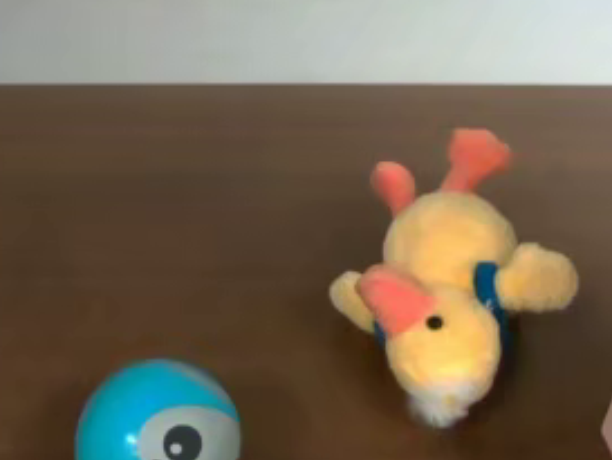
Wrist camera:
Q: From this vantage point, how far off is point (328, 288)? (in metres) Leave out the unit.
A: 0.397
Q: From this vantage point, how far off is point (570, 373)? (in metres) Leave out the unit.
A: 0.350
Q: Does point (115, 387) lie farther from the camera than point (395, 425)?
A: No
Q: how far between point (10, 247) and point (548, 70)
(in metres) Leave out the unit.
A: 0.460
Q: At what distance from the camera does point (548, 70) appear? (in metres) Leave out the unit.
A: 0.629
